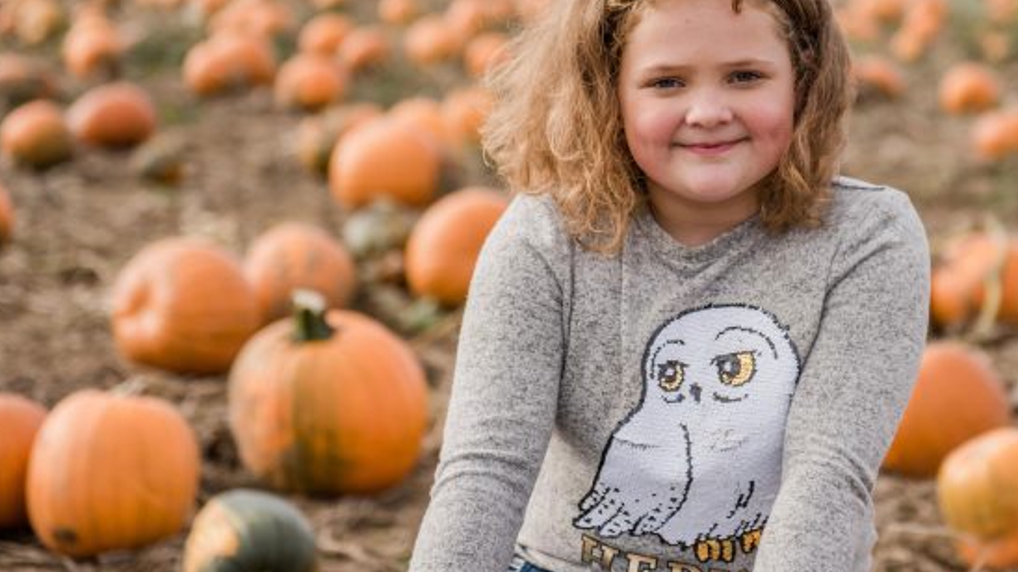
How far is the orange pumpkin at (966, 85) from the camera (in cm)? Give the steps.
Opposite edges: (938, 88), (1001, 88)
Physical size ~ 33.0 cm
Apparent size = 1001 - 938 = 63 px
Focal length ~ 1450 px
Distance = focal length * physical size / apparent size = 1450 * 33.0 / 63 = 759.5 cm
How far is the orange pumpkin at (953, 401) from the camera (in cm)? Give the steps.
Opposite edges: (966, 345), (917, 478)
Physical size ~ 32.1 cm
Apparent size = sqrt((966 - 917)**2 + (478 - 345)**2) = 142 px
Distance = focal length * physical size / apparent size = 1450 * 32.1 / 142 = 327.8 cm
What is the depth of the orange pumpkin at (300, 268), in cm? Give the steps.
Opposite edges: (243, 271), (356, 272)
Physical size ~ 31.8 cm
Apparent size = sqrt((356 - 243)**2 + (272 - 271)**2) = 113 px
Distance = focal length * physical size / apparent size = 1450 * 31.8 / 113 = 408.1 cm
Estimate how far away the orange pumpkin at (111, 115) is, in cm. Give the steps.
Opposite edges: (65, 116), (156, 116)
Physical size ~ 40.8 cm
Apparent size = 156 - 65 = 91 px
Distance = focal length * physical size / apparent size = 1450 * 40.8 / 91 = 650.1 cm
